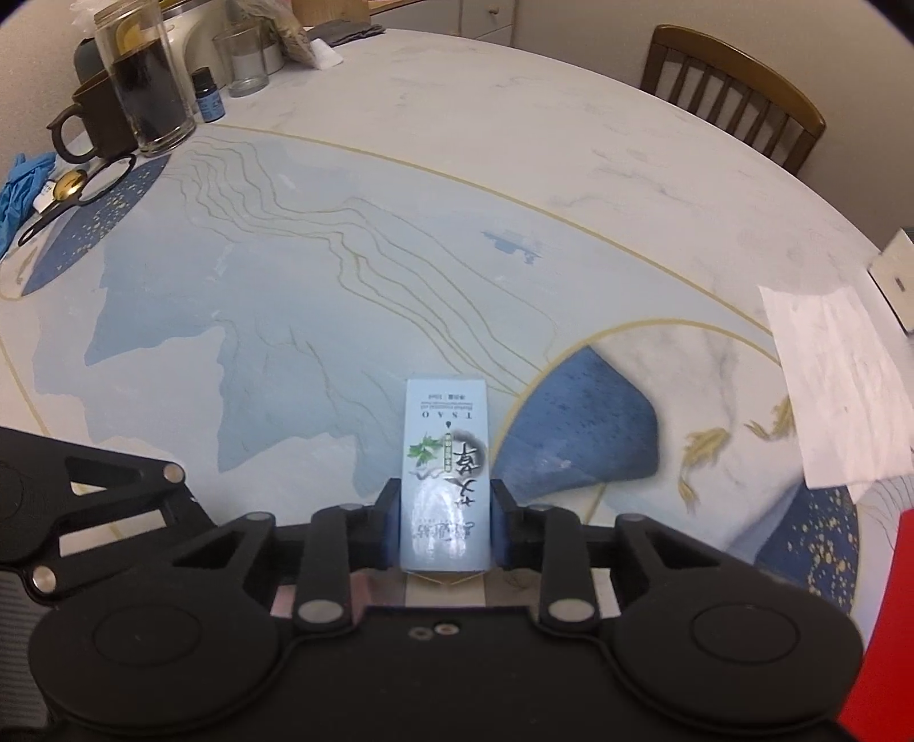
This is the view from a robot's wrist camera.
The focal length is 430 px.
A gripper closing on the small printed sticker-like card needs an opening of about 26 millimetres.
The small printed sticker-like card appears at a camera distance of 132 millimetres.
